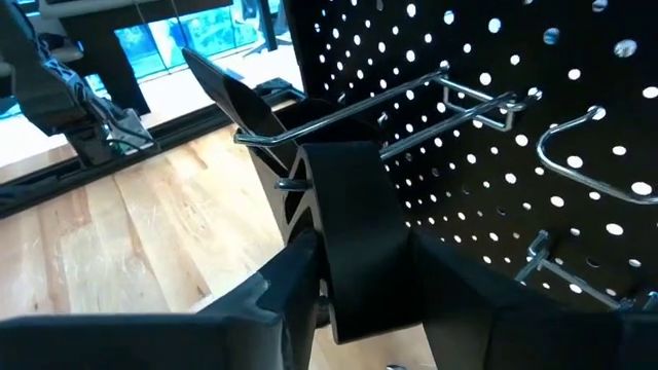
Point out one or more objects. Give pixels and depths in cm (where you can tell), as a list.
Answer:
- wire hook (392,93)
- flat black level (350,236): 9.6 cm

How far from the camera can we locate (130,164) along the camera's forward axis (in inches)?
22.26

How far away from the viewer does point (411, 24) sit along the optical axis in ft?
0.600

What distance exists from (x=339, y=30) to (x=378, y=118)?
69 mm

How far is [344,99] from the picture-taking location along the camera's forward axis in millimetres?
277

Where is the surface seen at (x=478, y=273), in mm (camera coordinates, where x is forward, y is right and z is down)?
(72, 31, 19)

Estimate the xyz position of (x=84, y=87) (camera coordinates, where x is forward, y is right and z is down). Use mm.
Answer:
(486, -372, -145)

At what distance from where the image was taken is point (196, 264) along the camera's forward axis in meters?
0.392

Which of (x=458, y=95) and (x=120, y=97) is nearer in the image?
(x=458, y=95)

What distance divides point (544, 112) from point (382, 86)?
11.2 cm

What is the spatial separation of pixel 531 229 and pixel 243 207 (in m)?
0.366

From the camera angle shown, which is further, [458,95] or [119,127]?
[119,127]

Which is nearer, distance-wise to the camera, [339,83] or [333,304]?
[333,304]

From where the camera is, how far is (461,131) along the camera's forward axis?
19.3 centimetres

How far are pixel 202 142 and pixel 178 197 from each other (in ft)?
0.499

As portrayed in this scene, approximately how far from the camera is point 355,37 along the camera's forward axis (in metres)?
0.230

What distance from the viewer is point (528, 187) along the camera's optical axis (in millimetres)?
170

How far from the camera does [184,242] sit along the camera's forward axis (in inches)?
16.58
